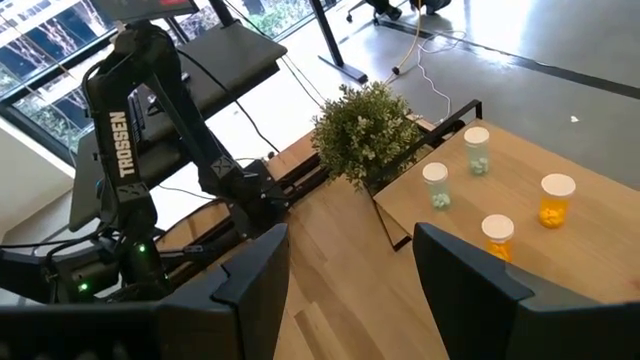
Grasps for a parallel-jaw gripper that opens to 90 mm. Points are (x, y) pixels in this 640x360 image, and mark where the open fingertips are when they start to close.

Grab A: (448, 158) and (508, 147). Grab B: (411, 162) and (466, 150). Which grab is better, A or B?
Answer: A

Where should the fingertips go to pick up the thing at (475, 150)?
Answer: [[457, 154], [498, 151]]

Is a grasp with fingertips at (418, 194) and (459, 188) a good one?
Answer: Yes

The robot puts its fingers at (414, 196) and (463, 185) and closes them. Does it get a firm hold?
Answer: Yes

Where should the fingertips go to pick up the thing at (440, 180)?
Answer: [[417, 191], [458, 183]]

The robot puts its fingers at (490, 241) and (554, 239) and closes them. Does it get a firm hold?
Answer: No

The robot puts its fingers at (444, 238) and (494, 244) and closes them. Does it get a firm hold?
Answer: No

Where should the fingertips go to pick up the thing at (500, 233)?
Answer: [[471, 240], [525, 244]]

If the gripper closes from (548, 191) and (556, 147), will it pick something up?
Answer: No

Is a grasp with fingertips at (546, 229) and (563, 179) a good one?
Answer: Yes

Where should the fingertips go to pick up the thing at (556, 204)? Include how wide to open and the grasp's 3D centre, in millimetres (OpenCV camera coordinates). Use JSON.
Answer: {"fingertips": [[526, 198], [583, 208]], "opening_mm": 47, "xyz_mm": [225, 23, 319]}

